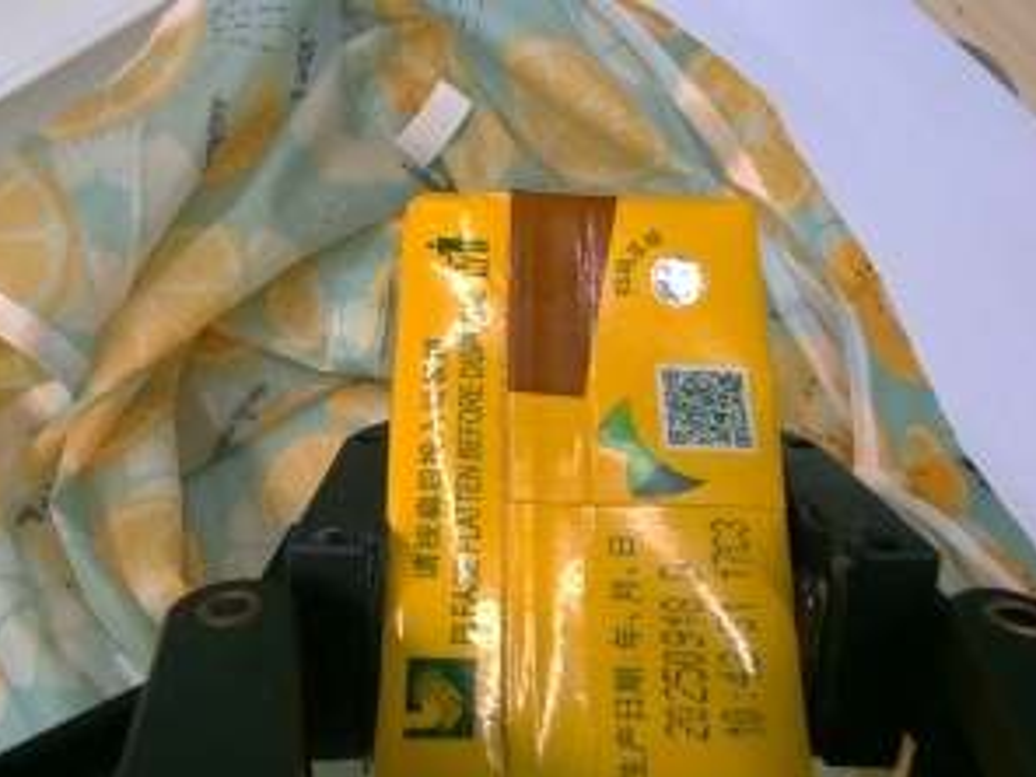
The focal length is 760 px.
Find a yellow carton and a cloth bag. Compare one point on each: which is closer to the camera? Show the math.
Yellow carton: at (589, 659), depth ≈ 7.7 cm
Cloth bag: at (89, 418), depth ≈ 16.7 cm
Compare the depths: 7.7 < 16.7
Closer to the camera: yellow carton
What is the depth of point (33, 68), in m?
0.195
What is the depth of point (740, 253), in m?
0.090
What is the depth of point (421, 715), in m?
0.075
